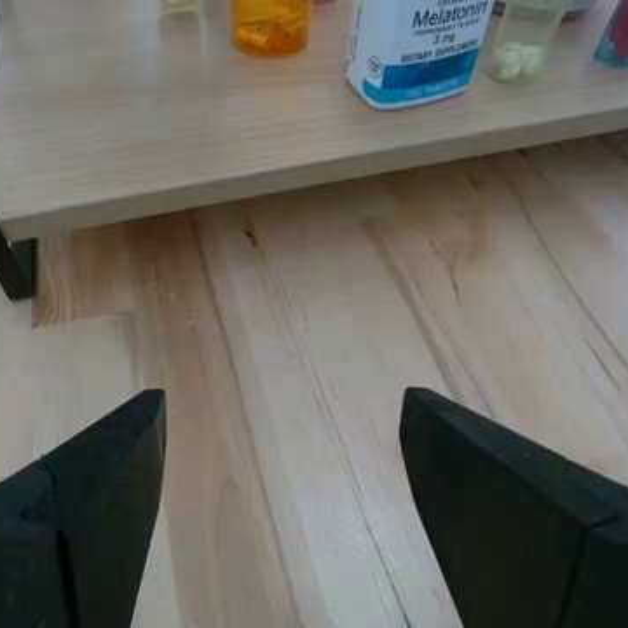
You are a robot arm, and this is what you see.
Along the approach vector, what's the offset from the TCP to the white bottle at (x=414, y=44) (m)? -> about 0.146 m
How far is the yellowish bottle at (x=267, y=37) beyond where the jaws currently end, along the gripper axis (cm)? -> about 20.6 cm
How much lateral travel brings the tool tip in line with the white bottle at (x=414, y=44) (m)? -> right by 0.056 m
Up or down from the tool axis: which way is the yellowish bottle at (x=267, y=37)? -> up
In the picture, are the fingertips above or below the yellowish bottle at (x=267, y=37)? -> below
